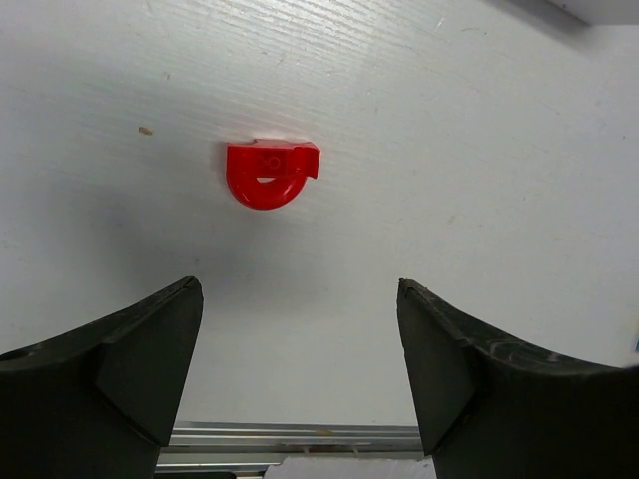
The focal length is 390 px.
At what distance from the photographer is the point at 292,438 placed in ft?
1.145

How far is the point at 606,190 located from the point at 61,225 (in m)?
0.371

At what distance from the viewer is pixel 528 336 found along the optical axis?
1.158 ft

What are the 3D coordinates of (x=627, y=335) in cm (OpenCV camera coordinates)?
(32.0, 9.4, 39.3)

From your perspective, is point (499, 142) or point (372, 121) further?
point (499, 142)

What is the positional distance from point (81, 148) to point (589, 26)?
0.971 ft

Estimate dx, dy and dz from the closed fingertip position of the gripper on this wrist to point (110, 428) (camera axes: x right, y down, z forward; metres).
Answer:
(-0.038, 0.023, -0.066)

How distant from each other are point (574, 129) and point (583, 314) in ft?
0.615

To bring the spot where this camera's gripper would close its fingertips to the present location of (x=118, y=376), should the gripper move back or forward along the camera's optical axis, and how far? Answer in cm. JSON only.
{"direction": "back", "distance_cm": 6.3}

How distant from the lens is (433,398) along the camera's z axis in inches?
4.06

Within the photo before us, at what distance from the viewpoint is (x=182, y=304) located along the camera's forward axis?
127mm

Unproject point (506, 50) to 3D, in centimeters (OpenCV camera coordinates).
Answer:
(11.3, -11.2, 22.6)

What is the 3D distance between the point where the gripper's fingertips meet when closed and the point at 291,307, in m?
0.126

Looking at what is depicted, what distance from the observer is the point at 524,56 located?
0.756 feet

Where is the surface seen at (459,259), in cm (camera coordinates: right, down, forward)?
(11.0, 1.2, 29.0)

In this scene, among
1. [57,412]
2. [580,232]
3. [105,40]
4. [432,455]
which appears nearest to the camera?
[57,412]

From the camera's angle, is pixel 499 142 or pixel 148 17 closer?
pixel 148 17

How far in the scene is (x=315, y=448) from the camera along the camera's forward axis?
1.180ft

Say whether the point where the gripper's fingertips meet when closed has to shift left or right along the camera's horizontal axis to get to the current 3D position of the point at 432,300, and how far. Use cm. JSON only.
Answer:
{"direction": "right", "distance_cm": 4.1}

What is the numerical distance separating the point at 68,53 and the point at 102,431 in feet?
0.562

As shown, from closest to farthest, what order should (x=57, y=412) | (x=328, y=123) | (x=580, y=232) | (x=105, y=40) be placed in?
1. (x=57, y=412)
2. (x=105, y=40)
3. (x=328, y=123)
4. (x=580, y=232)

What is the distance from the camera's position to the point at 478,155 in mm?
253

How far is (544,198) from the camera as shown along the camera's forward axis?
0.931ft

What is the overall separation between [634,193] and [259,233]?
0.294 meters

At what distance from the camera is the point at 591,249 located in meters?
0.321

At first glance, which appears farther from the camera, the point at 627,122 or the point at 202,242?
the point at 627,122

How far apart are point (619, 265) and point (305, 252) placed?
287 millimetres
